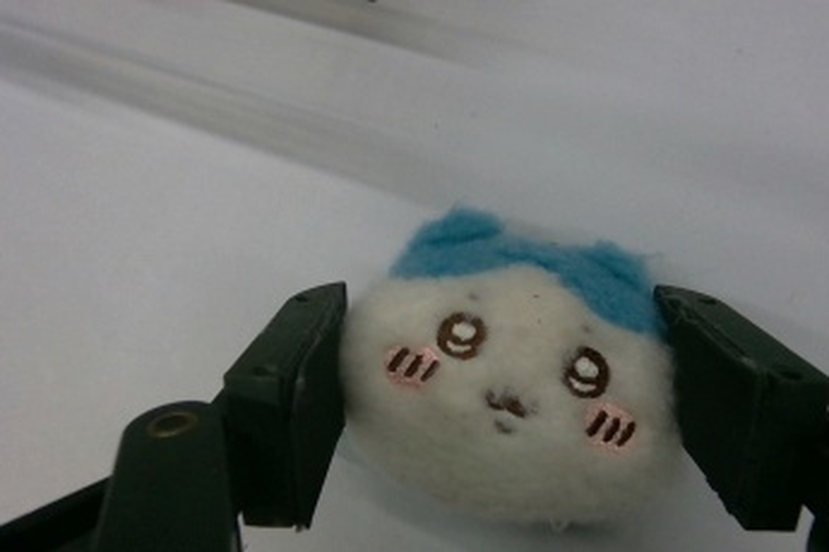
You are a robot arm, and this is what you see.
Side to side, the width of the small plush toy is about 4.8 centimeters.
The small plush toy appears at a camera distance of 7.0 centimeters.
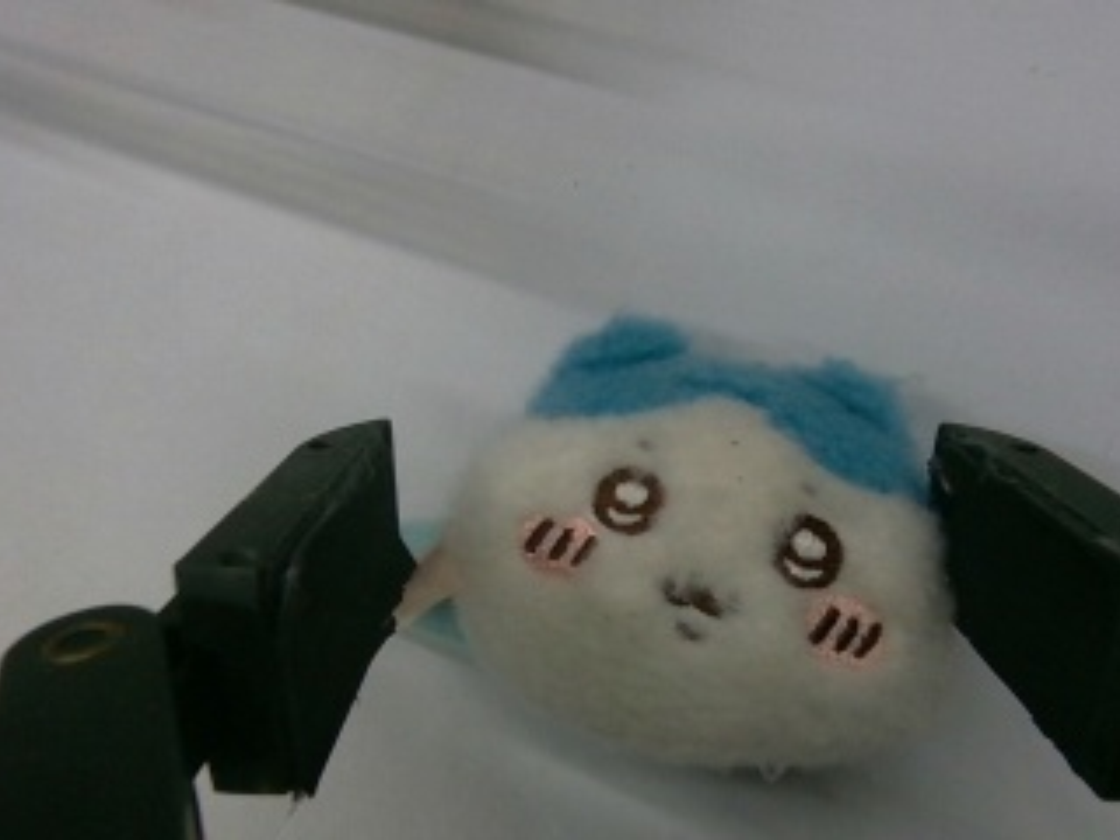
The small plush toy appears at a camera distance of 8.3 centimeters.
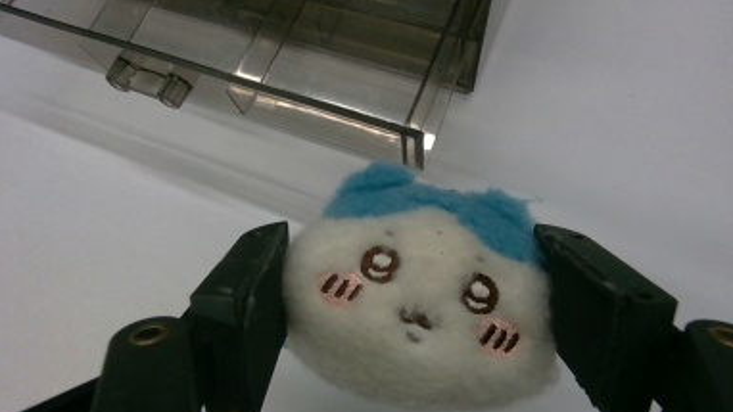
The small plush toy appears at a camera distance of 6.9 centimeters.
